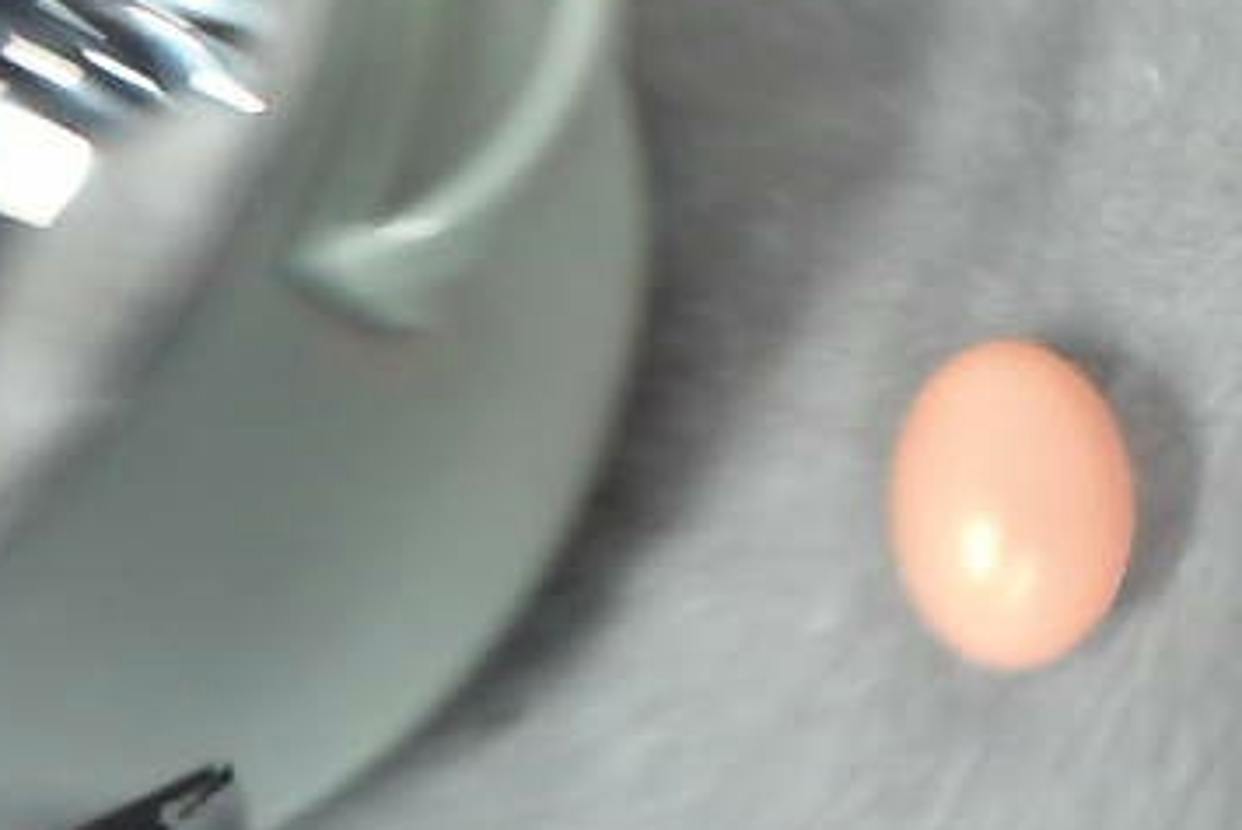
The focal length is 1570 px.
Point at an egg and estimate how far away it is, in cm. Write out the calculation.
Location: (1016, 478)
Edge pixels: (1012, 341), (1012, 667)
Size in the image = 667 - 341 = 326 px
Actual size ≈ 5.8 cm
Distance from the camera = focal length · actual size / size in the image = 1570 · 5.8 / 326 = 27.9 cm
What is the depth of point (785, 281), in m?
0.332
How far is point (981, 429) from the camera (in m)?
0.274
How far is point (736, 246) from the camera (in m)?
0.337
